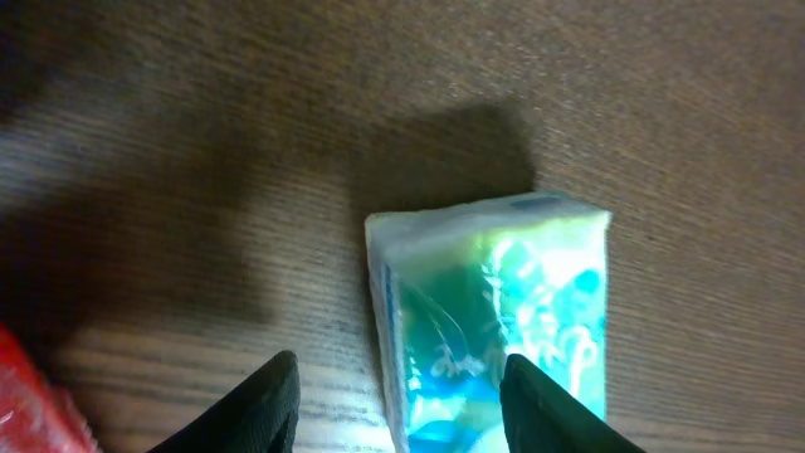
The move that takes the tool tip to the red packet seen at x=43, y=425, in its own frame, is 7.9 cm to the left, 0.7 cm down and 0.9 cm back.
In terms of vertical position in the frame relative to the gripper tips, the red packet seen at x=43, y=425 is further down.
